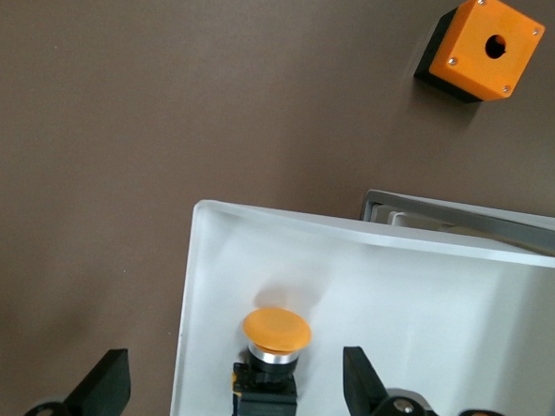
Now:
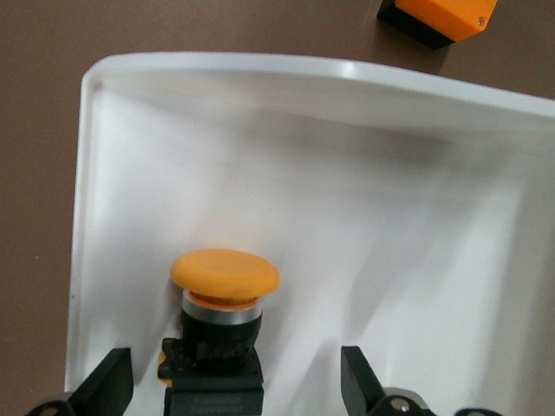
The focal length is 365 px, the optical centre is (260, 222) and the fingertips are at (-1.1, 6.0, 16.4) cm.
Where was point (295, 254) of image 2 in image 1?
[324, 311]
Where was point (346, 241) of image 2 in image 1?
[360, 303]
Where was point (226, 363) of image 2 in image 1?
[275, 385]
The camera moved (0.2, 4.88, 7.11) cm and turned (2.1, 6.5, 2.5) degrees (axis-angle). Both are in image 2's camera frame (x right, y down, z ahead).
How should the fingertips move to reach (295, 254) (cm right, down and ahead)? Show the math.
In image 1: (324, 311)
Lens distortion: small
Without the rotation = (324, 311) rotated by (-2.1, -6.5, -2.5) degrees = (286, 322)
Disparity in y = 322 - 254 = 68 px
Pixels from centre = 322 - 222 = 100 px
Depth = (focal length · move down - pixels from centre · move ahead) / disparity = (365 · 4.88 - 100 · 7.11) / 68 = (1781.2 - 711) / 68 = 1070.2 / 68 = 15.7 cm
Right of the camera = (x - centre x) · depth / focal length = (295 - 260) · 15.7 / 365 = 1.5 cm
Down from the camera = (y - centre y) · depth / focal length = (254 - 222) · 15.7 / 365 = 1.4 cm
From the fingertips = (right, down, depth) - fingertips = (1.5, 1.4, 15.7) - (-1.1, 6.0, 16.4) = (2.6, -4.6, -0.7) cm
Is that point where the fingertips would close? no
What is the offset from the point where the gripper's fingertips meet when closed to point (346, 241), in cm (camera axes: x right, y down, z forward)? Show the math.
In image 1: (360, 303)
Lens distortion: small
Without the rotation = (360, 303) rotated by (-2.1, -6.5, -2.5) degrees = (321, 311)
Disparity in y = 311 - 241 = 70 px
Pixels from centre = 311 - 222 = 89 px
Depth = (focal length · move down - pixels from centre · move ahead) / disparity = (365 · 4.88 - 89 · 7.11) / 70 = (1781.2 - 632.79) / 70 = 1148.41 / 70 = 16.4 cm
Right of the camera = (x - centre x) · depth / focal length = (346 - 260) · 16.4 / 365 = 3.9 cm
Down from the camera = (y - centre y) · depth / focal length = (241 - 222) · 16.4 / 365 = 0.9 cm
From the fingertips = (right, down, depth) - fingertips = (3.9, 0.9, 16.4) - (-1.1, 6.0, 16.4) = (5.0, -5.1, 0.0) cm
Is that point where the fingertips would close? no
